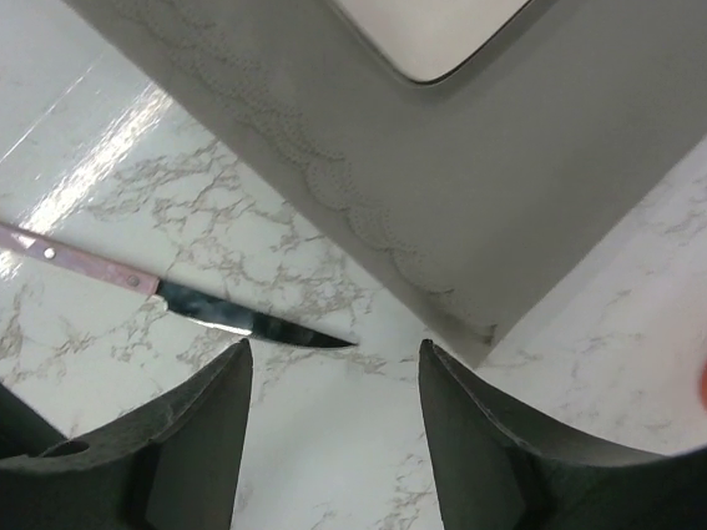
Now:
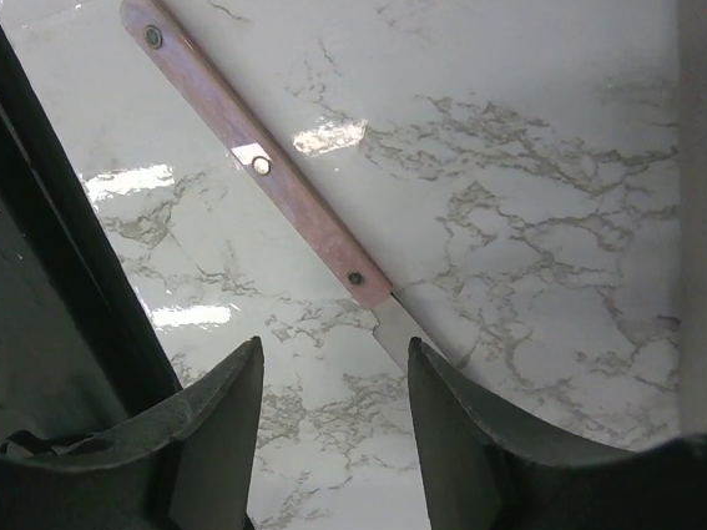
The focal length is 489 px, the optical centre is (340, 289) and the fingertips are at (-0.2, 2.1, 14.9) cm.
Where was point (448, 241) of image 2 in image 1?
[167, 234]
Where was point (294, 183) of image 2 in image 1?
[72, 252]
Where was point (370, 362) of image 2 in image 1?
[184, 334]
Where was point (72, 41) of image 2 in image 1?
out of view
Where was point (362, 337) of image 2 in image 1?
[169, 321]
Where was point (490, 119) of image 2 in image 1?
[141, 168]
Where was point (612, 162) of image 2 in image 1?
[202, 153]
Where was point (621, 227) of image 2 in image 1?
[230, 176]
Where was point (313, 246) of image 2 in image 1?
[101, 278]
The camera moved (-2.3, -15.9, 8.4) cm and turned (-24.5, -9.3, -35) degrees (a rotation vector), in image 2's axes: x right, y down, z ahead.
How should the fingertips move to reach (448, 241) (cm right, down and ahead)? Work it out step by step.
Same point in image 1: (167, 234)
Lens distortion: small
Without the rotation = (167, 234) rotated by (24.5, 9.3, 35) degrees = (365, -70)
Shift in y = -70 - 241 = -311 px
Pixels from centre = -70 - 289 = -359 px
Depth = (focal length · move down - pixels from centre · move ahead) / shift = (489 · (-15.9) - (-359) · 8.4) / (-311) = (-7775.1 - (-3015.6)) / (-311) = -4759.5 / (-311) = 15.3 cm
Right of the camera = (x - centre x) · depth / focal length = (448 - 340) · 15.3 / 489 = 3.4 cm
Down from the camera = (y - centre y) · depth / focal length = (241 - 289) · 15.3 / 489 = -1.5 cm
Offset = (right, down, depth) - fingertips = (3.4, -1.5, 15.3) - (-0.2, 2.1, 14.9) = (3.6, -3.6, 0.4) cm
Between the fingers? no
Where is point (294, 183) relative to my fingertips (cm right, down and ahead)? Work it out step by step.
Same point in image 1: (72, 252)
Lens distortion: small
Without the rotation = (72, 252) rotated by (24.5, 9.3, 35) degrees = (266, -109)
Shift in y = -109 - 183 = -292 px
Pixels from centre = -109 - 289 = -398 px
Depth = (focal length · move down - pixels from centre · move ahead) / shift = (489 · (-15.9) - (-398) · 8.4) / (-292) = (-7775.1 - (-3343.2)) / (-292) = -4431.9 / (-292) = 15.2 cm
Right of the camera = (x - centre x) · depth / focal length = (294 - 340) · 15.2 / 489 = -1.4 cm
Down from the camera = (y - centre y) · depth / focal length = (183 - 289) · 15.2 / 489 = -3.3 cm
Offset = (right, down, depth) - fingertips = (-1.4, -3.3, 15.2) - (-0.2, 2.1, 14.9) = (-1.2, -5.4, 0.3) cm
Between the fingers? no
